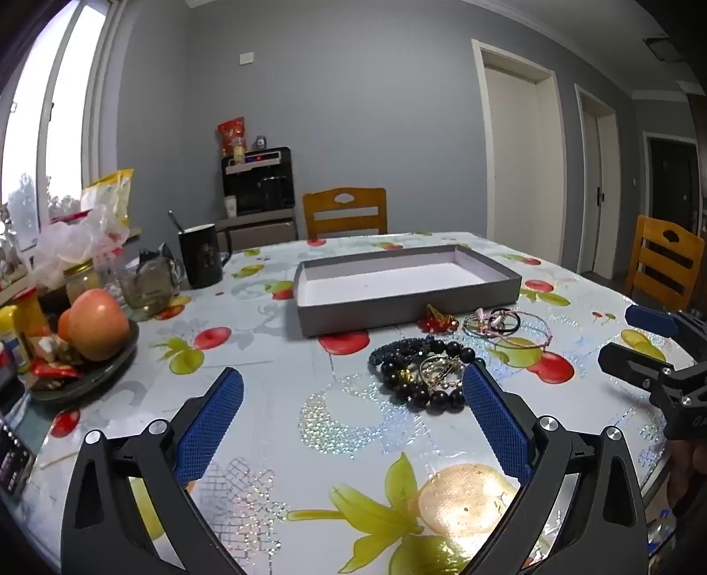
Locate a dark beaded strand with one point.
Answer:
(398,347)

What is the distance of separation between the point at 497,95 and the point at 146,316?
7.499 feet

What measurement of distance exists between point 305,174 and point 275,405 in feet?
4.814

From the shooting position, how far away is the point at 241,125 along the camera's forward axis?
49.08 inches

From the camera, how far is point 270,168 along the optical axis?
4.273ft

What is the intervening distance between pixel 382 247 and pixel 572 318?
46.6 cm

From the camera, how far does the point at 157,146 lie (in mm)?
990

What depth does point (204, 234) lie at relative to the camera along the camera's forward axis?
0.459 meters

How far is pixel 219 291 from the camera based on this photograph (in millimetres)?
456

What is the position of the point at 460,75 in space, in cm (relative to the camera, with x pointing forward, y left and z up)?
(129.4, -71.5, 145.8)

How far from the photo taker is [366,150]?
1.431 metres

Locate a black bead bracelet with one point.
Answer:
(424,394)

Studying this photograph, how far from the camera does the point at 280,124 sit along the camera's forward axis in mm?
1300

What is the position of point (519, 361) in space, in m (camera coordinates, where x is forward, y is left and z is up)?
(0.219, -0.158, -0.065)

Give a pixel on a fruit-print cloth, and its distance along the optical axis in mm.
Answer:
[309, 376], 233 mm

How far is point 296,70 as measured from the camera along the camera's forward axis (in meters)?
1.181

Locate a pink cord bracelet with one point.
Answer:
[504, 325]

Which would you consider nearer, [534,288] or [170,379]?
[170,379]

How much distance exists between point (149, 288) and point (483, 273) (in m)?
0.568

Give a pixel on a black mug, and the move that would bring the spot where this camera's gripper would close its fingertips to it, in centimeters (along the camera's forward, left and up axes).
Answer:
[203, 257], offset (33.5, 28.9, 10.3)

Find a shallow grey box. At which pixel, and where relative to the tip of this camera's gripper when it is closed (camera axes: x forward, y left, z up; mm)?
(411, 310), offset (170, -65, 15)

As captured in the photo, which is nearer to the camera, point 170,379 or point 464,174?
point 170,379
